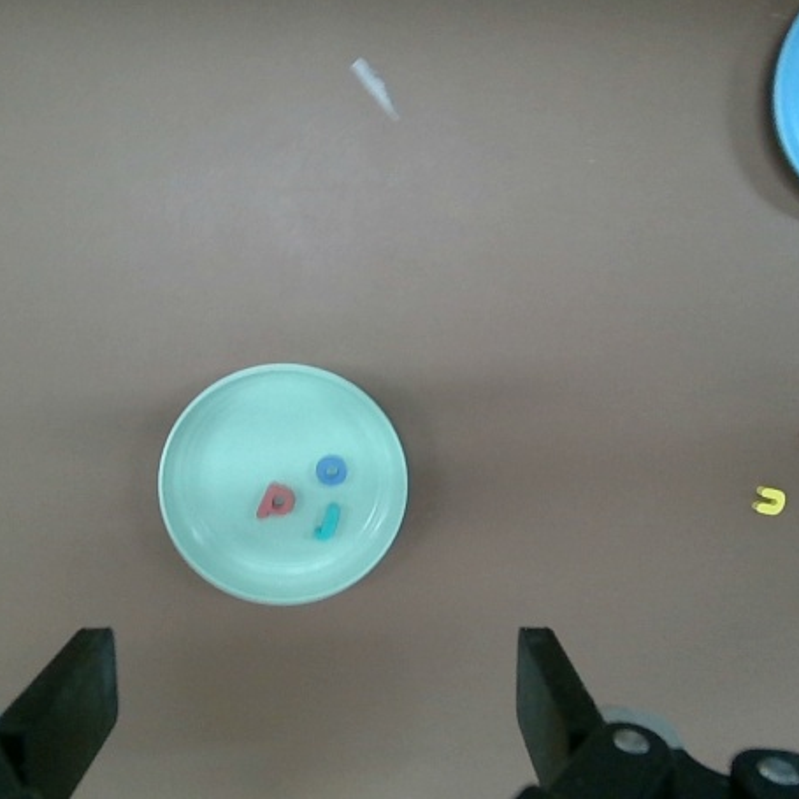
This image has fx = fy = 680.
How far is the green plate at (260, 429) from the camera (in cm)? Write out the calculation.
Actual span: about 19.6 cm
Opposite edges: (160, 483), (406, 483)
Apparent span = 406 - 160 = 246 px
Distance from the camera = focal length * actual span / apparent span = 680 * 19.6 / 246 = 54.2 cm
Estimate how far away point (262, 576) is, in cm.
56.7
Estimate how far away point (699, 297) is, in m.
0.57
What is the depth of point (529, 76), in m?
0.53
